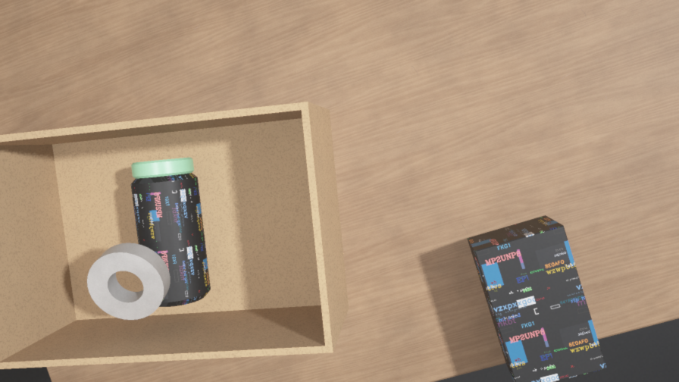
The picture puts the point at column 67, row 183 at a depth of 59.3 centimeters.
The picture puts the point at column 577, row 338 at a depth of 48.2 centimeters.
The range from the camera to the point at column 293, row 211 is 56.6 centimeters.
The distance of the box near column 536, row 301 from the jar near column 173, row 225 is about 33.0 centimeters.
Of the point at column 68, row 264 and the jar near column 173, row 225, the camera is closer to the jar near column 173, row 225.
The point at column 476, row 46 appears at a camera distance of 53.3 centimeters.
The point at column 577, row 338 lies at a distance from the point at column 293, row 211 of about 28.3 centimeters.
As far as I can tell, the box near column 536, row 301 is 48.3 centimeters from the camera.
